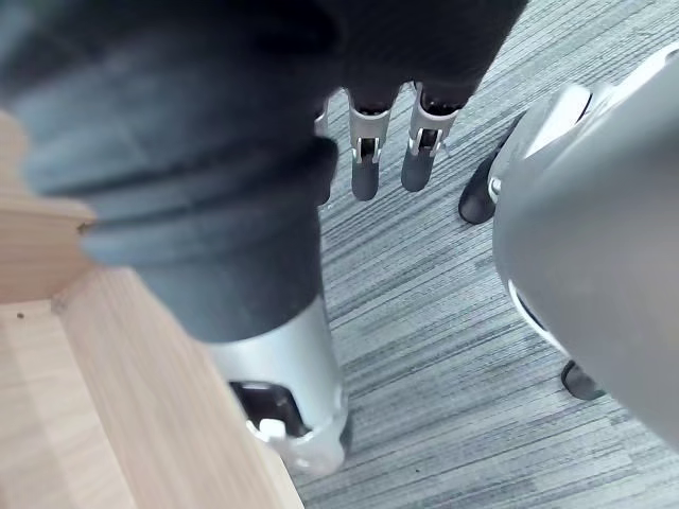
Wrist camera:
<question>Estimate how far from the lens the spot at pixel 540,232 is.</question>
<answer>Approximately 6.6 in.</answer>
<question>Between the spot at pixel 341,194 and the spot at pixel 540,232, how far is it?</question>
<answer>That's roughly 18.9 in.</answer>
<question>Which has the lower depth value, the spot at pixel 221,163 or the spot at pixel 451,380?</question>
<answer>The nearer one is the spot at pixel 221,163.</answer>
<question>Q: distance between the spot at pixel 319,479 and the spot at pixel 221,163?</question>
<answer>Approximately 30.3 in.</answer>
<question>Estimate depth: the spot at pixel 319,479.</question>
<answer>The spot at pixel 319,479 sits about 26.2 in away.</answer>
<question>How far into the scene is the spot at pixel 579,393, counting from the camera?</question>
<answer>19.9 in or so.</answer>
<question>How much distance separates the camera from the spot at pixel 341,194?</question>
<answer>Around 24.5 in.</answer>
<question>Please tell me the depth of the spot at pixel 412,381 as seen from the camera.</question>
<answer>It's about 23.5 in away.</answer>
